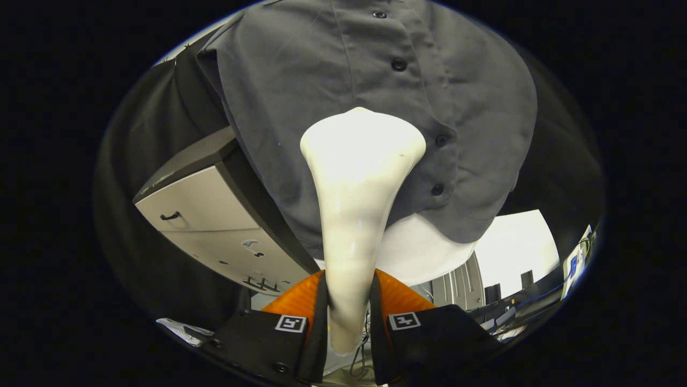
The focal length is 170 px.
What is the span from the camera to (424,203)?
22.2 centimetres

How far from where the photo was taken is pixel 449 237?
0.839 feet

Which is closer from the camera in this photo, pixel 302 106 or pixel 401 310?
pixel 401 310

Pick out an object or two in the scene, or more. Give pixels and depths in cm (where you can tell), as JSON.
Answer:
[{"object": "grey cabinet", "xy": [209, 226]}, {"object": "button placket", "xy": [438, 140]}, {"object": "steamer", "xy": [357, 204], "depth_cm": 11.5}, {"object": "white form", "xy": [424, 252], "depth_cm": 28.3}, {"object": "shirt", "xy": [322, 80]}]

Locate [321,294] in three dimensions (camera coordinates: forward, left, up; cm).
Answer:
(9.5, 1.8, -7.5)

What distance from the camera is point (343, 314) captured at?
9.9 cm

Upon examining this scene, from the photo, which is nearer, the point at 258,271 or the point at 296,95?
the point at 296,95

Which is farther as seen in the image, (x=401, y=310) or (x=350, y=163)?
(x=350, y=163)

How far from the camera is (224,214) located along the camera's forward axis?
0.861ft

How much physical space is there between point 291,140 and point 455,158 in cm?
20.1

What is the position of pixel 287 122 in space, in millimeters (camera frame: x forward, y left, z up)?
(167, 68, 92)

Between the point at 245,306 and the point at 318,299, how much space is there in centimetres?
155.1

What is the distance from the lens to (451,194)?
0.216 m

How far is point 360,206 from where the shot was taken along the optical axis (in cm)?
11.5

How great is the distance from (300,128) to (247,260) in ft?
1.513

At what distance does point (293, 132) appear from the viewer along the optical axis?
174mm

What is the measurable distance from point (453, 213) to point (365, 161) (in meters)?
0.201

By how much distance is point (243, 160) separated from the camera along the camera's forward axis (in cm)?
23.7
